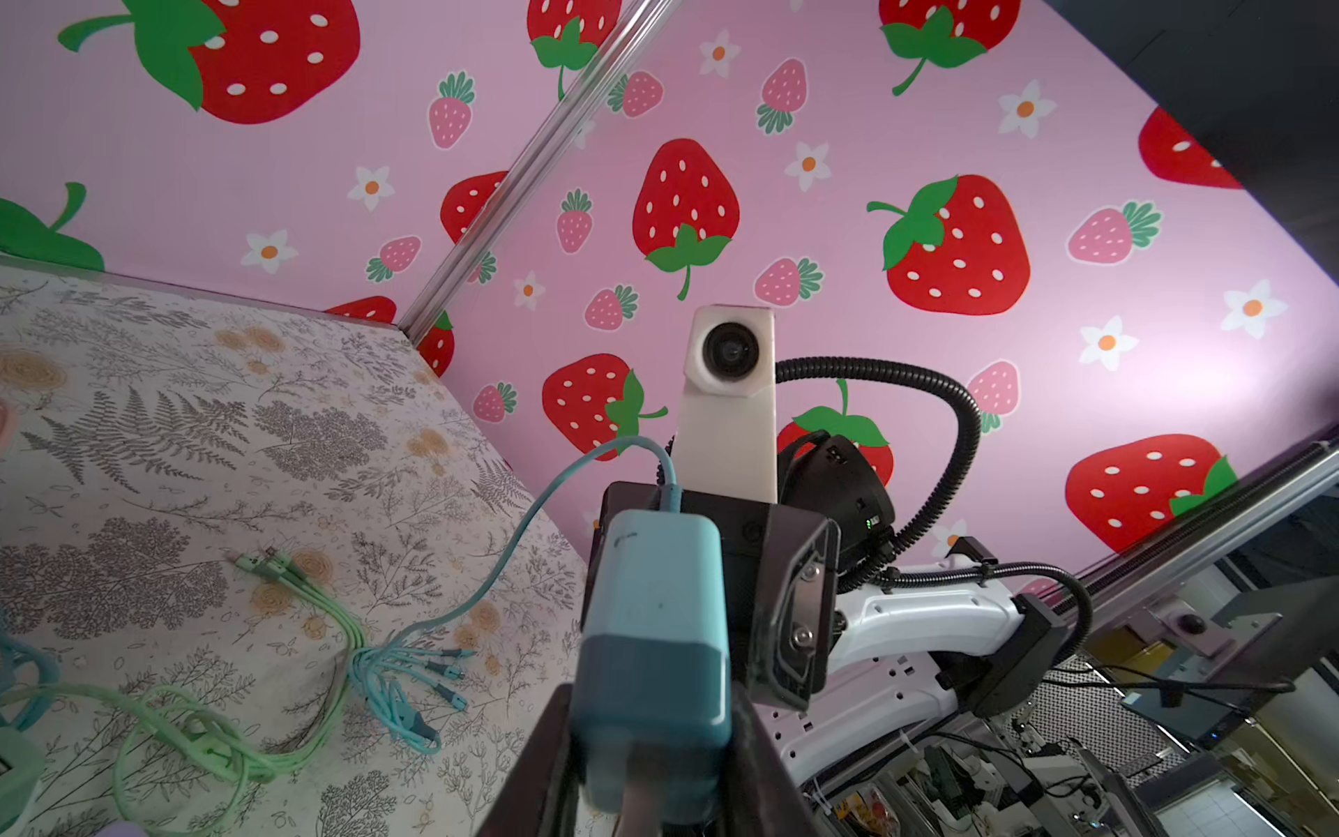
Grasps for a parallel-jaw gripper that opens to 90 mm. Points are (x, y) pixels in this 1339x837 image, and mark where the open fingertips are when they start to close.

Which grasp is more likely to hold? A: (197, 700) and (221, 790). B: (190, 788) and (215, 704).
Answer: B

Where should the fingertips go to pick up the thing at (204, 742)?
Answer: [[241, 817], [257, 734]]

